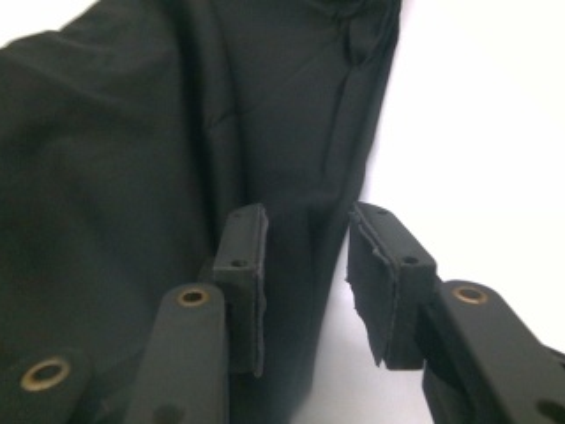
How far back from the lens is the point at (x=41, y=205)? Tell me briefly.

0.16 meters or so.

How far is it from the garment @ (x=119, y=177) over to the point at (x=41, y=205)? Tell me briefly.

0.03 meters or so.

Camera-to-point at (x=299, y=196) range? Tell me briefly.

Estimated at 0.17 meters.

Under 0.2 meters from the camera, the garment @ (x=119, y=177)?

yes

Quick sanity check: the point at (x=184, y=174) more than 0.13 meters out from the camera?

yes

